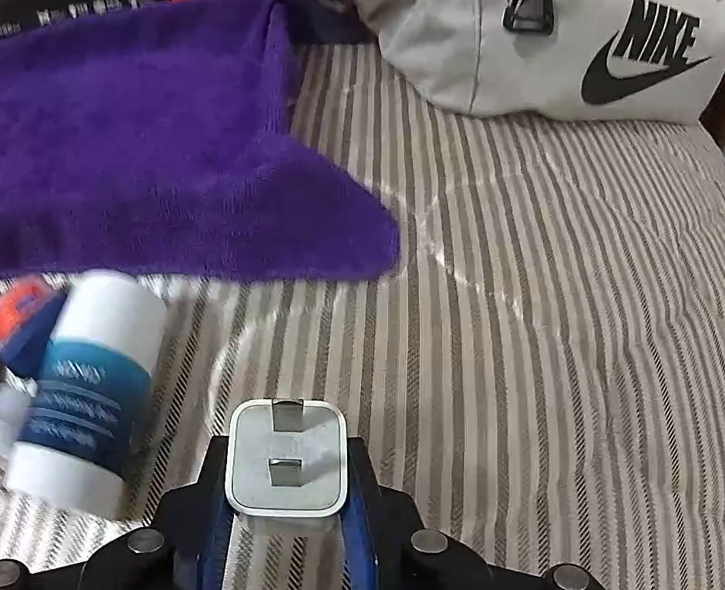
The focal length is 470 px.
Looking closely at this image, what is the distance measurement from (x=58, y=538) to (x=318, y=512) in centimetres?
9.6

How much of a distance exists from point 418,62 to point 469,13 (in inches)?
1.93

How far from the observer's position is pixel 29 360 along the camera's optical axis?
136 millimetres

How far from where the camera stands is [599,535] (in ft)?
0.436

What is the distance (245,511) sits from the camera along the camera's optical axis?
87mm

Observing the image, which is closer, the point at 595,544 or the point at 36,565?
the point at 36,565

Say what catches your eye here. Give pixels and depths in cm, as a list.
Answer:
- blue-and-white tube (90, 400): 11.3 cm
- glossy white plug adapter (288, 461): 9.1 cm
- striped quilted bed (586, 307): 18.6 cm

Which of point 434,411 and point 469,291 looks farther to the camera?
point 469,291

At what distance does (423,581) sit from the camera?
0.223ft

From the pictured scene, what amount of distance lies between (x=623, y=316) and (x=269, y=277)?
5.92 inches

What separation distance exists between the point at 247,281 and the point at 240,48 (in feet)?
0.626

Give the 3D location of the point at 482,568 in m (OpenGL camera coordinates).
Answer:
(0.022, -0.045, -0.068)

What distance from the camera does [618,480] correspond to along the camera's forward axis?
0.477 ft

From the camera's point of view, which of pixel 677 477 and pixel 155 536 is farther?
pixel 677 477

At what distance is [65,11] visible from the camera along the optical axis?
311 mm

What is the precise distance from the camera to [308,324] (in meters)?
0.168

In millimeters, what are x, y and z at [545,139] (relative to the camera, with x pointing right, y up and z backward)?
(110, 91, -255)

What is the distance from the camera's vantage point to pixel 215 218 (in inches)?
6.15
